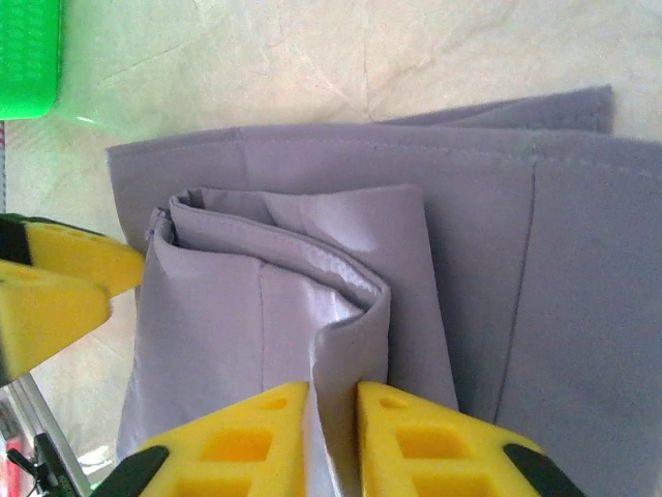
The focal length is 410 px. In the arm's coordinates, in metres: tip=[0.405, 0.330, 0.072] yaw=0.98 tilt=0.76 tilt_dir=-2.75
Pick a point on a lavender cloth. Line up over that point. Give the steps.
Lavender cloth: at (539, 206)
Where the gripper would land: (382, 374)
Offset right in the image ≈ 0.033 m
Offset up in the image ≈ 0.044 m
Image right, in the arm's axes = (cos(yaw), sin(yaw)) = (cos(0.98), sin(0.98)) = (0.557, 0.830)
Image up, in the arm's axes = (-sin(yaw), cos(yaw)) = (-0.830, 0.557)
Move = offset right · image right + offset up · image up = 0.033 · (0.557, 0.830) + 0.044 · (-0.830, 0.557) = (-0.018, 0.052) m
Goal = tip + move = (0.405, 0.330) + (-0.018, 0.052) = (0.387, 0.382) m
Distance to move = √((-0.018)² + 0.052²) = 0.055 m
Lined up to begin with (within 0.02 m)? 0.055 ≥ 0.02, so no
